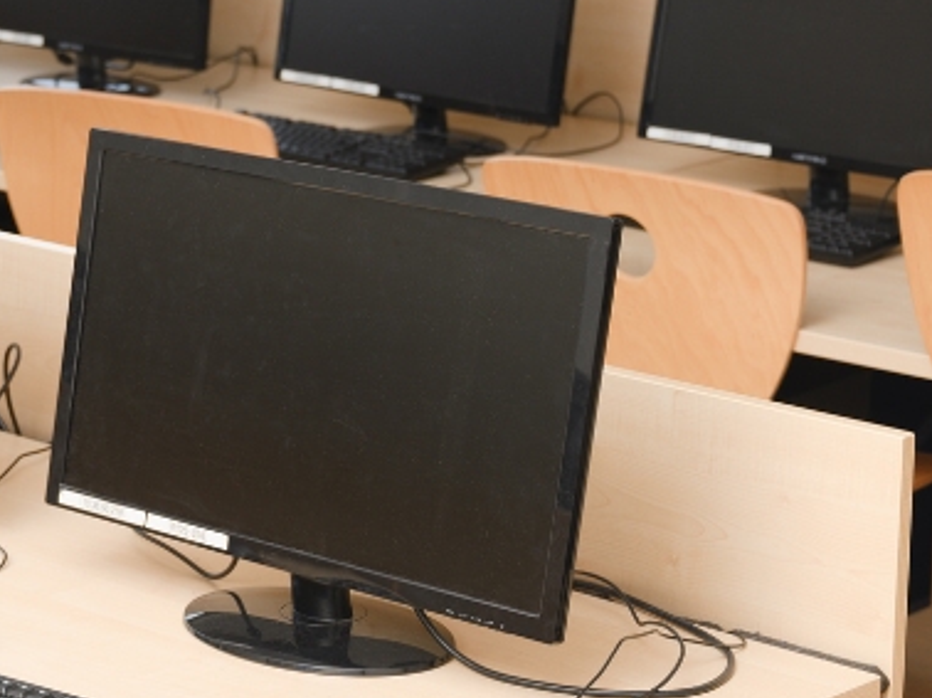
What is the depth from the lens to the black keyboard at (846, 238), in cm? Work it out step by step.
Edges: (806, 239), (900, 235)
Physical size across the view ≈ 12.4 cm
Size in pixels = √((900 - 806)² + (239 - 235)²) = 94 px
Focal length ≈ 2690 px
Depth = focal length · physical size / size in pixels = 2690 · 12.4 / 94 = 354.9 cm
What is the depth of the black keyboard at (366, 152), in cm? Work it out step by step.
Edges: (274, 138), (500, 153)
Physical size across the view ≈ 34.5 cm
Size in pixels = √((500 - 274)² + (153 - 138)²) = 226 px
Depth = focal length · physical size / size in pixels = 2690 · 34.5 / 226 = 410.6 cm
